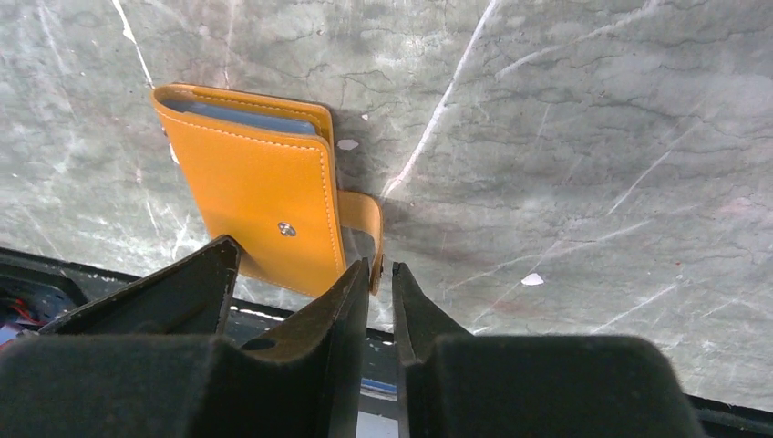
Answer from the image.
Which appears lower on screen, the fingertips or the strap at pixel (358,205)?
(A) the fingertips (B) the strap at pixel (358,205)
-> (A)
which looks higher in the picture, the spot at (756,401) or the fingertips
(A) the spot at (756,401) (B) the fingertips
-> (B)
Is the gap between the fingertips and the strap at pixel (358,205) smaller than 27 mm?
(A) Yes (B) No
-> (B)
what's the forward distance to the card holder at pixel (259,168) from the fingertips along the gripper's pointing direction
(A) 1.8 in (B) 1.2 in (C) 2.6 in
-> (B)
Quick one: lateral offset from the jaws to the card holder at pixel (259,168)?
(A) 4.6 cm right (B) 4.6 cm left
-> (B)
